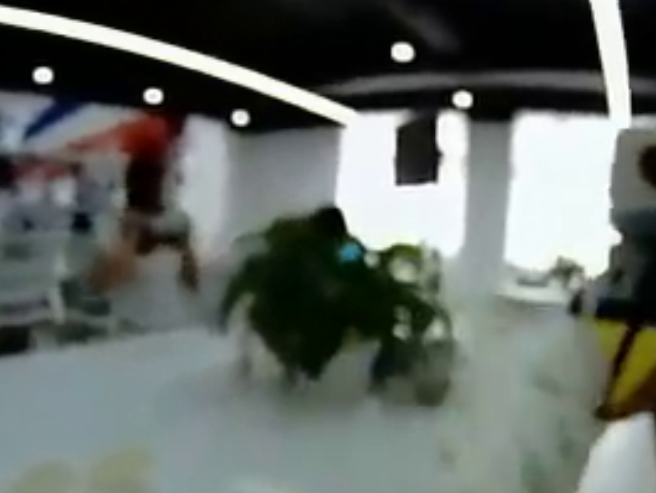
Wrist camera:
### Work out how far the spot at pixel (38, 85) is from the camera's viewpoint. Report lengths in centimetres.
476.0 cm

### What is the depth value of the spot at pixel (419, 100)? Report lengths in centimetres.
596.9 cm

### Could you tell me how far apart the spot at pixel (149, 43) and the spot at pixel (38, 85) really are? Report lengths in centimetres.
171.8 cm

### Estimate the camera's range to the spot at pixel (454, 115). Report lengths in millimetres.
5796 mm

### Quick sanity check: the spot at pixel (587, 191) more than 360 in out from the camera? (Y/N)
N

